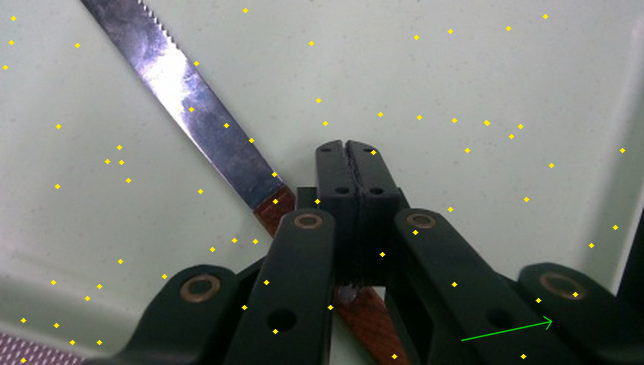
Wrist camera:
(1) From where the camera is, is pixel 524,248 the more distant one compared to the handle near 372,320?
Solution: Yes.
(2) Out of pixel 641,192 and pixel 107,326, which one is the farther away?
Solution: Pixel 641,192 is the farther one.
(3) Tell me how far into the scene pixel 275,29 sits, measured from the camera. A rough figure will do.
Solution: Its depth is about 11cm.
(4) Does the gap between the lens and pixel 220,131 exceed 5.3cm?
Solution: Yes.
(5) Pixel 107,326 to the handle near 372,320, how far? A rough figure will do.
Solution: About 8cm.
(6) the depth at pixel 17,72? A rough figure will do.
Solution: 10cm, roughly.
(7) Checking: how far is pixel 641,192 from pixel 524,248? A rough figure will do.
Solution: Just about 5cm.
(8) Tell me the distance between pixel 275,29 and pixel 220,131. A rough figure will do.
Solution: Looks like 4cm.
